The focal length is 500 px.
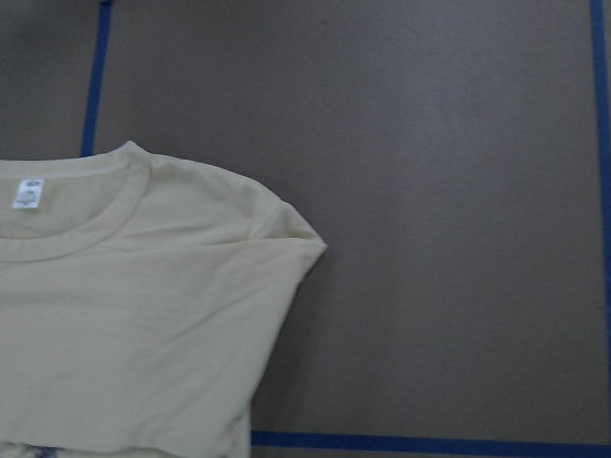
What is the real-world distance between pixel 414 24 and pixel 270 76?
12.3cm

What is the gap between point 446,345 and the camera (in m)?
0.350

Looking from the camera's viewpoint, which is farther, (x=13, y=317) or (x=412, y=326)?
(x=13, y=317)

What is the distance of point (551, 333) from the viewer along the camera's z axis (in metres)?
0.346

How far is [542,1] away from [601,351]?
0.273 m

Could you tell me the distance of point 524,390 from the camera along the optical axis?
34.0cm

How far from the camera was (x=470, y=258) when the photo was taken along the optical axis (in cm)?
36.1

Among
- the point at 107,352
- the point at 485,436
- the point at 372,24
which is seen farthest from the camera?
the point at 372,24

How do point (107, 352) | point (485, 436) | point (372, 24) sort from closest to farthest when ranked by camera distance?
1. point (485, 436)
2. point (107, 352)
3. point (372, 24)

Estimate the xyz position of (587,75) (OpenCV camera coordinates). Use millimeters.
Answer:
(218, -119, 381)

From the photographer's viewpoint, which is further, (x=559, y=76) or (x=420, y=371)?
(x=559, y=76)

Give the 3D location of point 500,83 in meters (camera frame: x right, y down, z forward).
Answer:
(0.152, -0.113, 0.386)

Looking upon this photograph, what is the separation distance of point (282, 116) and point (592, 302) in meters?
0.265

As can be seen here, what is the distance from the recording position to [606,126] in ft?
1.218

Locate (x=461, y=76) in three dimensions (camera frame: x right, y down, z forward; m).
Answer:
(0.122, -0.119, 0.389)

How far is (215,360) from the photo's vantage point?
0.362m

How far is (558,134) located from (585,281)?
4.40 inches

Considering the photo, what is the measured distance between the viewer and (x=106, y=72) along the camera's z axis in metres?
0.418

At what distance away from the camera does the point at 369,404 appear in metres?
0.347

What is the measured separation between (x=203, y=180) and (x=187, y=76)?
9.0 centimetres

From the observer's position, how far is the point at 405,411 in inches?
13.53

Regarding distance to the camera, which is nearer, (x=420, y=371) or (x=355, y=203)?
(x=420, y=371)

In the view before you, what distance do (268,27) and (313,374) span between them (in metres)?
0.277
